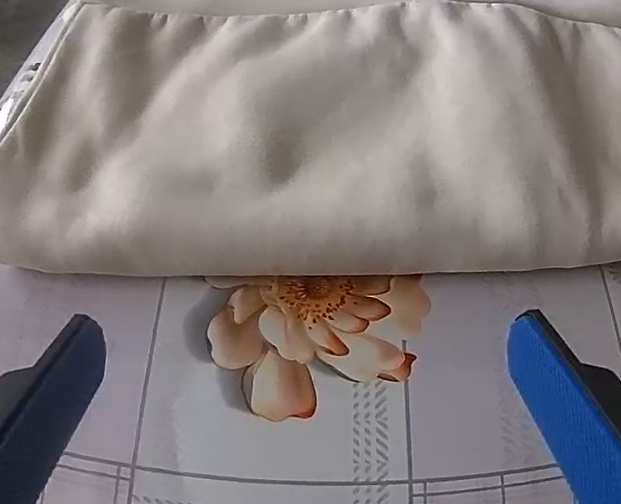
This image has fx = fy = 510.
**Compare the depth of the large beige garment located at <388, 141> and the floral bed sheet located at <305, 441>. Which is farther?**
the large beige garment

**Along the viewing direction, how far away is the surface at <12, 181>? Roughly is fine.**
20 centimeters

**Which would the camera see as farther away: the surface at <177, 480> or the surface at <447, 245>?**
the surface at <447, 245>

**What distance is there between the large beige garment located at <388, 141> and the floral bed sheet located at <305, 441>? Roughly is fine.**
13 centimeters

